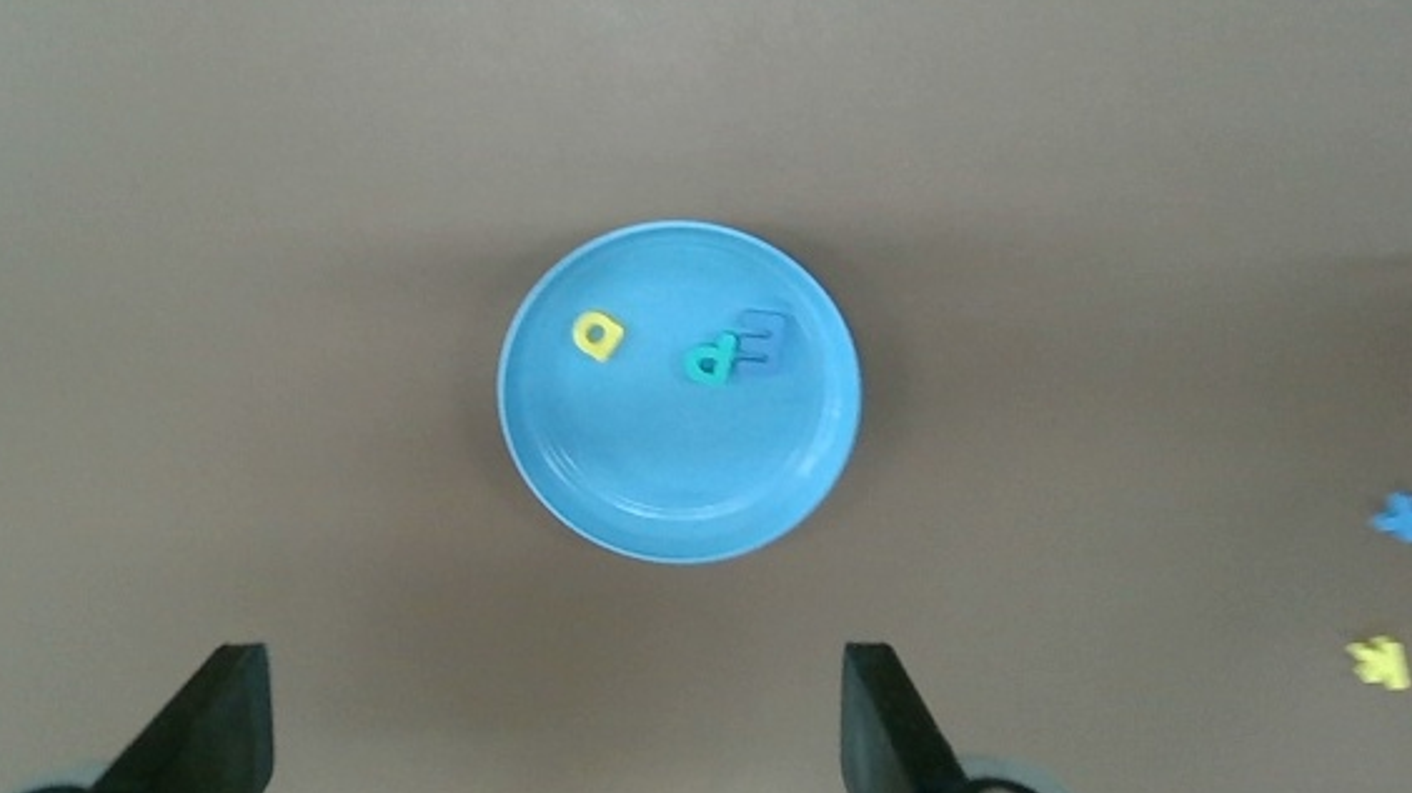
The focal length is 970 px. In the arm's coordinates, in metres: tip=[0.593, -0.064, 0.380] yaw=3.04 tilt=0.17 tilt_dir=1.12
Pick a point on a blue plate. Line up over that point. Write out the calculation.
Blue plate: at (667, 486)
Going straight down, the gripper lands at: (642, 242)
Gap right in the image ≈ 0.012 m
Gap up in the image ≈ -0.146 m
Image right, in the arm's axes = (cos(yaw), sin(yaw)) = (cos(3.04), sin(3.04)) = (-0.995, 0.101)
Image up, in the arm's axes = (-sin(yaw), cos(yaw)) = (-0.101, -0.995)
Move = gap right × image right + gap up × image up = 0.012 × (-0.995, 0.101) + (-0.146) × (-0.101, -0.995) = (0.003, 0.146) m
New position = tip + move = (0.593, -0.064) + (0.003, 0.146) = (0.596, 0.082) m
Distance to move = √(0.003² + 0.146²) = 0.146 m
Lined up already (within 0.02 m)? 0.146 ≥ 0.02, so no
